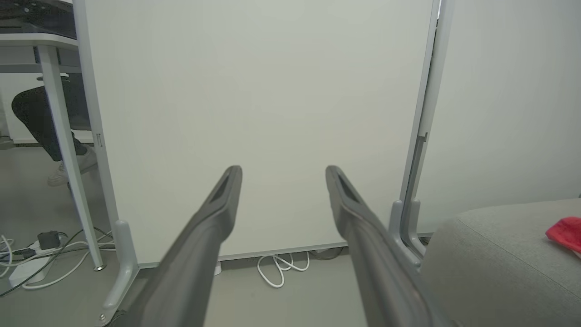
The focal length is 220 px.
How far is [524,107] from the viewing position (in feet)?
2.742

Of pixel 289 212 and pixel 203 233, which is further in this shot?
pixel 289 212

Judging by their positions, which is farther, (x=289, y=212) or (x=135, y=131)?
(x=289, y=212)

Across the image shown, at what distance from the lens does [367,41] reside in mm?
660

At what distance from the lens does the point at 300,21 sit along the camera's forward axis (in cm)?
61.1

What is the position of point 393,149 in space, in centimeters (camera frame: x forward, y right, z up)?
(78.2, 36.4, 2.5)

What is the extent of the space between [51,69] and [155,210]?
0.552 m

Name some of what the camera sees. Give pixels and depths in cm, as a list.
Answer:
- desk leg [68, 150]: 70.3 cm

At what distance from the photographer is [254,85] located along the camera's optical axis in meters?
0.635

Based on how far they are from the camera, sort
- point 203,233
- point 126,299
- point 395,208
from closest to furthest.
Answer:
point 203,233
point 126,299
point 395,208

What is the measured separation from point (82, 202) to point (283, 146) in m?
0.732

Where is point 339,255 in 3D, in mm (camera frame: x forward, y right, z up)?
(902, 200, -407)

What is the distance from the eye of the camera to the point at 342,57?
0.660 m

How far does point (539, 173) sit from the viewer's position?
95.8cm

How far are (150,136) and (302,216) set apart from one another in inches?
21.48

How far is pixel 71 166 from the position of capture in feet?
2.339

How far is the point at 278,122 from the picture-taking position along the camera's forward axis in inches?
26.68

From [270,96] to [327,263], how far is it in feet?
2.164
